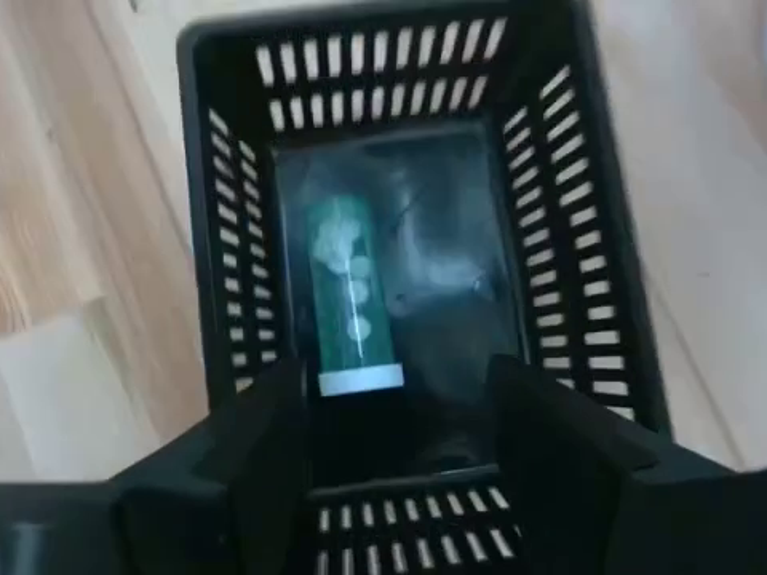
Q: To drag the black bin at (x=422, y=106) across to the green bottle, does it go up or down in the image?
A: Down
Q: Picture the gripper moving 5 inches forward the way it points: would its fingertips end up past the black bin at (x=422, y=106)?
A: Yes
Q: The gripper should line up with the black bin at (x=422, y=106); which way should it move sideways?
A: Right
